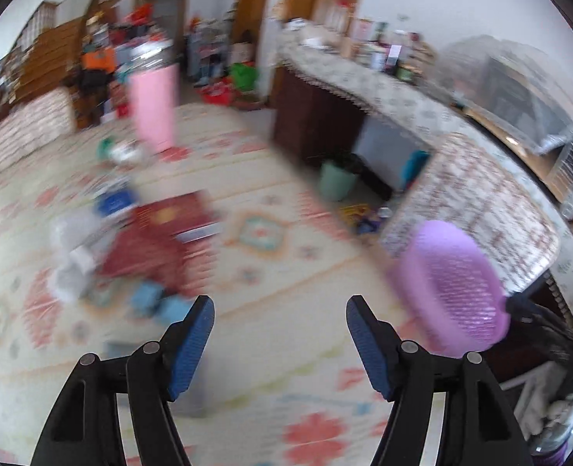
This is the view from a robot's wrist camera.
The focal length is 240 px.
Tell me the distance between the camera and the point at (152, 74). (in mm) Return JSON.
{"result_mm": 239}
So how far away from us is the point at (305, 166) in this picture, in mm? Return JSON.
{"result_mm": 1599}
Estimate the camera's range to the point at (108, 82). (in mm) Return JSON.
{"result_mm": 1483}
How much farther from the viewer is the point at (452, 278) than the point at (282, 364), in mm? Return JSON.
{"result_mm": 179}
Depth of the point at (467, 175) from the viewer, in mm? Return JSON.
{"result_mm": 434}
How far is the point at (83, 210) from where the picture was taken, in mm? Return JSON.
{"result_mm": 196}
